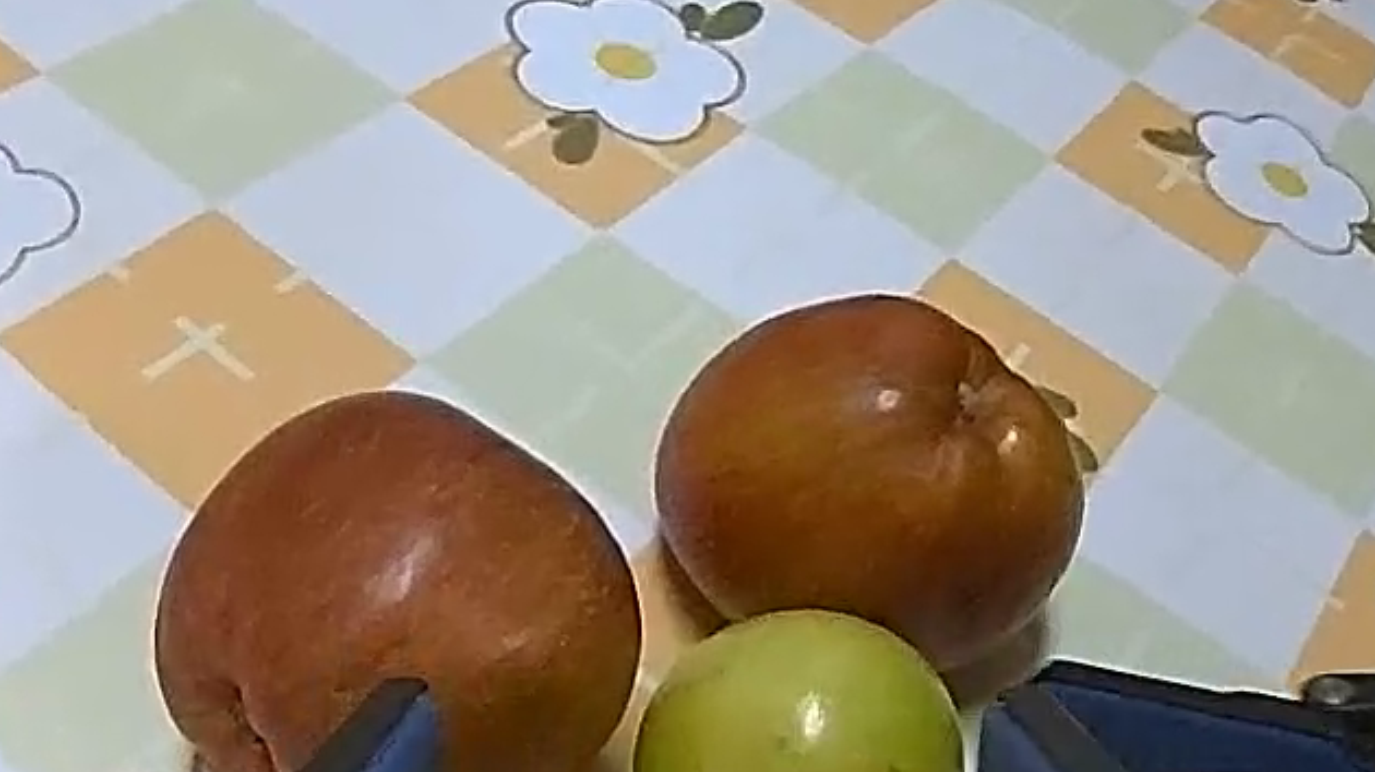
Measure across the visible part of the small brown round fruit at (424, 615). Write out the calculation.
True size: about 6.1 cm
Endpoints: (178, 548), (636, 674)
Size in the image = sqrt((636 - 178)^2 + (674 - 548)^2) = 475 px
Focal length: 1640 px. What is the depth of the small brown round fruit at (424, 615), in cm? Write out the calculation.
Distance = focal length * true size / size in the image = 1640 * 6.1 / 475 = 21.1 cm
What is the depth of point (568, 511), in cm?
20.6
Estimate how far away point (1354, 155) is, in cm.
42.6
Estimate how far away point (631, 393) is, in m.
0.30
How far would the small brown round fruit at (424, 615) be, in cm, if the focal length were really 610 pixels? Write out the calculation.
Distance = focal length * true size / size in the image = 610 * 6.1 / 475 = 7.8 cm
